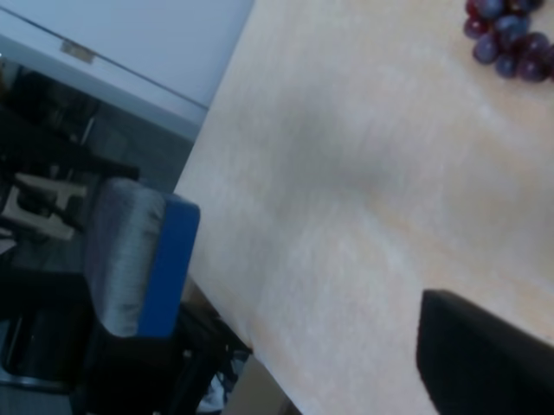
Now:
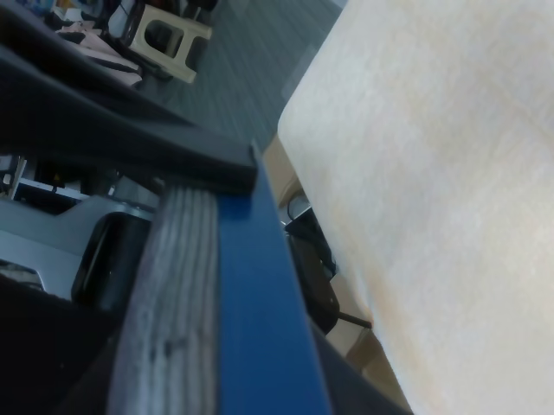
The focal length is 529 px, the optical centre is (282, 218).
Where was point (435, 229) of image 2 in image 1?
[283, 265]
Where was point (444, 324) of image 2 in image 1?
[299, 326]
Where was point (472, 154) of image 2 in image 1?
[296, 209]
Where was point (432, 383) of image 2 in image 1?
[298, 371]
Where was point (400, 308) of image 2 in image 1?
[269, 329]
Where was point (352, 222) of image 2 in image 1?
[227, 282]
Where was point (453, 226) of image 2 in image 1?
[293, 258]
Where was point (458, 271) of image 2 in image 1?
[301, 287]
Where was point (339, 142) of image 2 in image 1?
[209, 228]
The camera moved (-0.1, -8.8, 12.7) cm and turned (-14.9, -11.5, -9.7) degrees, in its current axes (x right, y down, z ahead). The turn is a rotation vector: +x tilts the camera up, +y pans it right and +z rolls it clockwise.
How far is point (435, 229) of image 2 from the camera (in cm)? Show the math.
Match in image 1: (283, 265)
Lens distortion: small
Without the rotation = (283, 265) rotated by (14.9, 11.5, 9.7) degrees = (395, 135)
Shift in y = 135 - 229 = -94 px
Pixels from centre = 135 - 218 = -83 px
Depth = (focal length * move down - pixels from centre * move ahead) / shift = (529 * (-8.8) - (-83) * 12.7) / (-94) = (-4655.2 - (-1054.1)) / (-94) = -3601.1 / (-94) = 38.3 cm
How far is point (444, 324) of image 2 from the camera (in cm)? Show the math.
Match in image 1: (299, 326)
Lens distortion: small
Without the rotation = (299, 326) rotated by (14.9, 11.5, 9.7) degrees = (399, 198)
Shift in y = 198 - 324 = -126 px
Pixels from centre = 198 - 218 = -20 px
Depth = (focal length * move down - pixels from centre * move ahead) / shift = (529 * (-8.8) - (-20) * 12.7) / (-126) = (-4655.2 - (-254)) / (-126) = -4401.2 / (-126) = 34.9 cm
